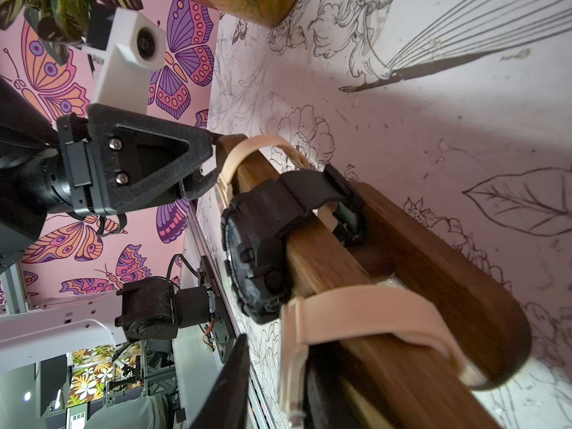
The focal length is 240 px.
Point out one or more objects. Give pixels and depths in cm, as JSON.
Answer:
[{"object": "chunky black watch", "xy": [257, 241], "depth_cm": 9.7}, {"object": "stand", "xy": [330, 271], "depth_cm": 8.4}]

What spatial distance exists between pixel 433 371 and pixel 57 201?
0.271 m

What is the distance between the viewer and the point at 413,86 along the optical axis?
5.74 inches

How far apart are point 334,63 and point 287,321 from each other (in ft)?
0.643

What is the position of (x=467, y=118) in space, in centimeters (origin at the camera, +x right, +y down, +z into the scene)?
(9.0, -4.5, 12.4)

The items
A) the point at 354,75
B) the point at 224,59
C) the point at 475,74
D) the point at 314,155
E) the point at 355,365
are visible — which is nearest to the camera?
the point at 355,365

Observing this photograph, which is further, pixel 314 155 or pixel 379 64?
pixel 314 155

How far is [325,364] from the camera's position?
0.078 m

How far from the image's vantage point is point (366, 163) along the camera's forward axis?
0.571ft

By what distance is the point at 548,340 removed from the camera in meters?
0.103

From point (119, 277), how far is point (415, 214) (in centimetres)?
79.9

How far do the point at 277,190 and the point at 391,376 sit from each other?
7.4 centimetres

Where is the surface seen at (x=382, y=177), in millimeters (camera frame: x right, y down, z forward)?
(64, -23, 163)

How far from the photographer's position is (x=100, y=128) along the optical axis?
14.6 cm

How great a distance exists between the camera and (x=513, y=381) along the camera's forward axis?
112 mm

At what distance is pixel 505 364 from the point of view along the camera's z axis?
88 mm

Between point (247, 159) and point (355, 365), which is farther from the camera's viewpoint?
point (247, 159)

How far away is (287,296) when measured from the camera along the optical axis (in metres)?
0.099
